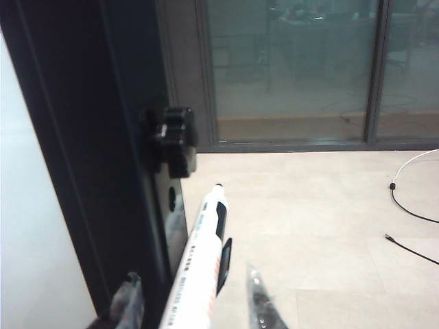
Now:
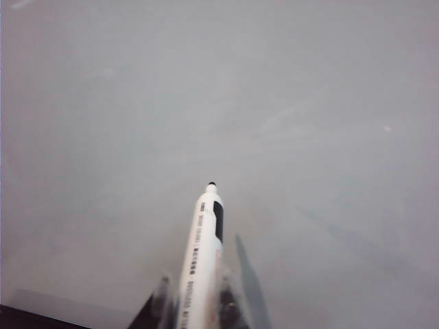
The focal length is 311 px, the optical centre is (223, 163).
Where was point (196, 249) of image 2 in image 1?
moved
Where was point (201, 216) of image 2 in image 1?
moved
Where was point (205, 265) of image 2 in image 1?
moved
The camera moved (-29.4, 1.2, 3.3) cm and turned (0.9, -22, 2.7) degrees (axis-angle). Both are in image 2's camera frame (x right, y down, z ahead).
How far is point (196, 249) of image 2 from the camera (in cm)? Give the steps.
Match in image 1: it moved, so can't triangulate
Depth ≈ 12.0 cm
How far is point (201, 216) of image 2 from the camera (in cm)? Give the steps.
Match in image 1: it moved, so can't triangulate
Depth ≈ 13.9 cm
